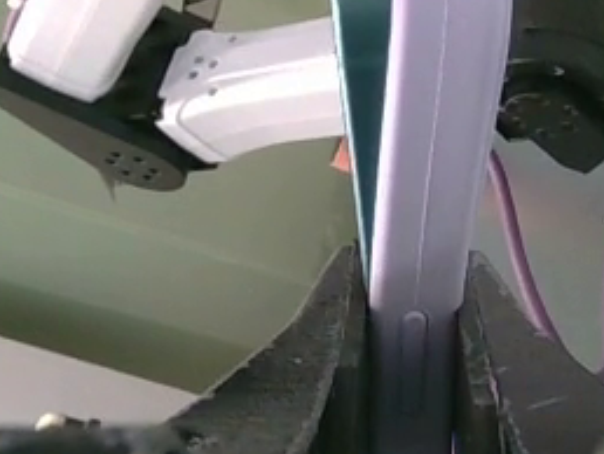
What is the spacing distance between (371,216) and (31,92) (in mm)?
430

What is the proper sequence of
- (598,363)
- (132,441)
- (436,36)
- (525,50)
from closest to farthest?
(132,441) < (436,36) < (525,50) < (598,363)

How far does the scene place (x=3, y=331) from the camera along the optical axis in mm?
2273

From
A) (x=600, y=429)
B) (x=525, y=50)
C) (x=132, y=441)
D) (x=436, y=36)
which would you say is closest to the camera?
(x=132, y=441)

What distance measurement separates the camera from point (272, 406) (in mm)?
85

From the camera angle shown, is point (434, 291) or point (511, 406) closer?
point (511, 406)

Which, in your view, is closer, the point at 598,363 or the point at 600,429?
the point at 600,429

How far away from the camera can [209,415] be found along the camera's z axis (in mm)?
84

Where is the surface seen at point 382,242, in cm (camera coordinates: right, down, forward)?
(1.0, 0.2, 10.7)

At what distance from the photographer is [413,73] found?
0.097m

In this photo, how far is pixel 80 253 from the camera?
192.4cm

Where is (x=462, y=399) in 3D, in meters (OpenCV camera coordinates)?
(0.019, 0.020, 0.107)

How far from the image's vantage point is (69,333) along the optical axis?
222.1 centimetres

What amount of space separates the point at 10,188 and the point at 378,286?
177.5 centimetres

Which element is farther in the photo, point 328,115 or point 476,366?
point 328,115

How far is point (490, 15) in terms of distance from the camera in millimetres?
95

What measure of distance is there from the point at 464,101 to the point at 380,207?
0.051 ft

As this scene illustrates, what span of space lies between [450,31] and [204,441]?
0.159ft

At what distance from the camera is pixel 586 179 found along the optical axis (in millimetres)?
611

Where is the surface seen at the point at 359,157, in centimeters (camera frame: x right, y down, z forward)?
(0.7, -0.8, 10.6)

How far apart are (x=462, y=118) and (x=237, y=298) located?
186.1cm

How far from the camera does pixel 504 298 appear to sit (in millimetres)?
116

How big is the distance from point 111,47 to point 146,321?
5.514 feet
